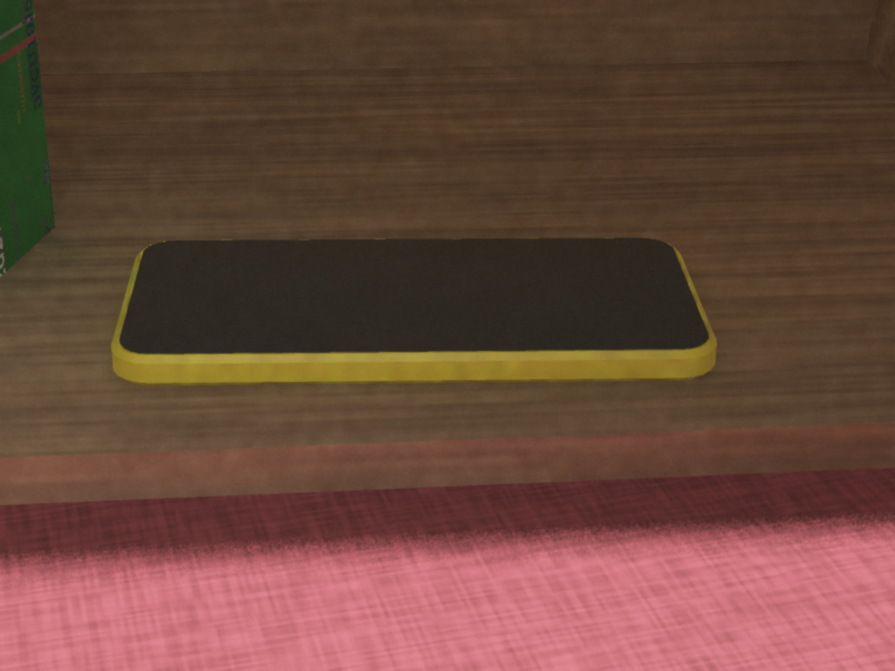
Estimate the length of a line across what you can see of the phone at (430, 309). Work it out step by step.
True size ≈ 14.3 cm
Endpoints: (119, 313), (701, 307)
Size in the image = √((701 − 119)² + (313 − 307)²) = 582 px
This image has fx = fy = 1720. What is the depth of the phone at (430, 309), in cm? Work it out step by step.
Distance = focal length × true size / size in the image = 1720 × 14.3 / 582 = 42.3 cm
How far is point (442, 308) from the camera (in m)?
0.422
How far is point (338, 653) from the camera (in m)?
0.332
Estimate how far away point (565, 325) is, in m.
0.415
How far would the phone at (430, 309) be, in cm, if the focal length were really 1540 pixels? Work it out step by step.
Distance = focal length × true size / size in the image = 1540 × 14.3 / 582 = 37.8 cm
